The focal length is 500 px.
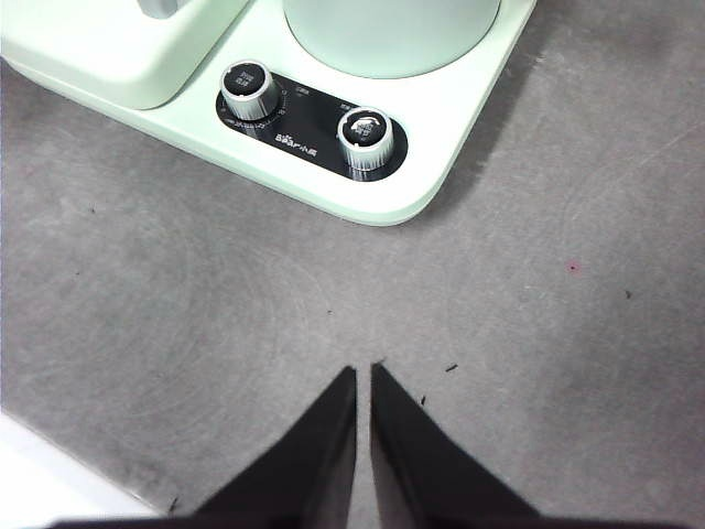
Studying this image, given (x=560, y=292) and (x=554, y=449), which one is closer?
(x=554, y=449)

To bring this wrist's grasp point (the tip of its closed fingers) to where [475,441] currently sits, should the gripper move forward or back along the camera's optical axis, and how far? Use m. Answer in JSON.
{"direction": "forward", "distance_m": 0.173}

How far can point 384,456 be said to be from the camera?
0.095m

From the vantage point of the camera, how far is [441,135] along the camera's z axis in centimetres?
31.3

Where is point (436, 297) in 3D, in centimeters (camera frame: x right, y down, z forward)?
(5.0, 2.3, 33.0)

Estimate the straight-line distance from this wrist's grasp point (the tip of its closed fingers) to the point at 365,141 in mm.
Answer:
198

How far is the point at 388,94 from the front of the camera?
1.073ft

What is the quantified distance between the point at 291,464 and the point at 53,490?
0.306 meters

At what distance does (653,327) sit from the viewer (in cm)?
31.2

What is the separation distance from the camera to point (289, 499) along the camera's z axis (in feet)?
0.228

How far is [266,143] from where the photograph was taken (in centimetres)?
31.9

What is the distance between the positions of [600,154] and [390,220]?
0.170m

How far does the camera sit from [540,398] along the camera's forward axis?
0.990ft

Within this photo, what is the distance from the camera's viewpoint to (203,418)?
1.025 feet

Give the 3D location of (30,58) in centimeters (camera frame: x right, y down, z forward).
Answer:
(-22.6, -13.9, 33.9)

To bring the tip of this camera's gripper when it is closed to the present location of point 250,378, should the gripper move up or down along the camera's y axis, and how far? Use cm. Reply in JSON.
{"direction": "down", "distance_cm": 4.5}

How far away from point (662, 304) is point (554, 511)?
5.71 inches

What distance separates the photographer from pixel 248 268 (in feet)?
1.142

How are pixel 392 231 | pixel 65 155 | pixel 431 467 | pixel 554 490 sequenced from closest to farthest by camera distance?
pixel 431 467 → pixel 554 490 → pixel 392 231 → pixel 65 155

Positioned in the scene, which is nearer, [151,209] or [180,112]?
[180,112]

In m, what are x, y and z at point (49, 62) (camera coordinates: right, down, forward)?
(-0.206, -0.133, 0.328)

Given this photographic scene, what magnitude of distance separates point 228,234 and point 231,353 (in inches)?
3.44

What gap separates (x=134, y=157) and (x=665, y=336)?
396 millimetres

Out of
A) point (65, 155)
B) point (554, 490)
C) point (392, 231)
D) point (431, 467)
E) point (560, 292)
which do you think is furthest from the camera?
point (65, 155)

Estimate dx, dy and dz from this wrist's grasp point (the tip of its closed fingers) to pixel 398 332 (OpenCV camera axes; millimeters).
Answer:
(23, 16, 200)

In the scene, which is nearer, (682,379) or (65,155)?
(682,379)

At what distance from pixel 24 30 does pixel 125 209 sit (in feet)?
0.431
